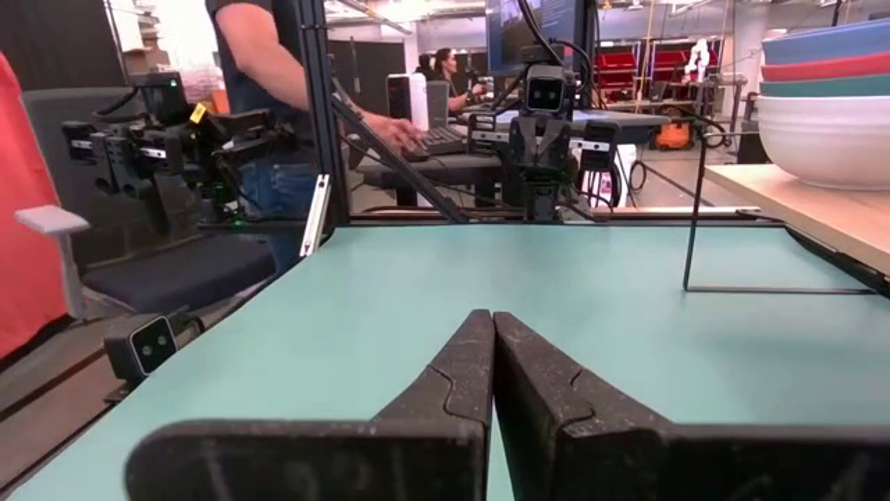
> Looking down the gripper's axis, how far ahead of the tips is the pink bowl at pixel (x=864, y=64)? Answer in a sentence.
Measured along the approach axis, the fingertips are short of the pink bowl at pixel (x=864, y=64) by 24.5cm.
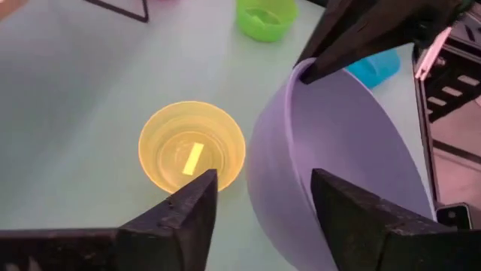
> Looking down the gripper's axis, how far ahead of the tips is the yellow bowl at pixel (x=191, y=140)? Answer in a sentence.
Measured along the approach axis, the fingertips are short of the yellow bowl at pixel (x=191, y=140) by 20.6cm.
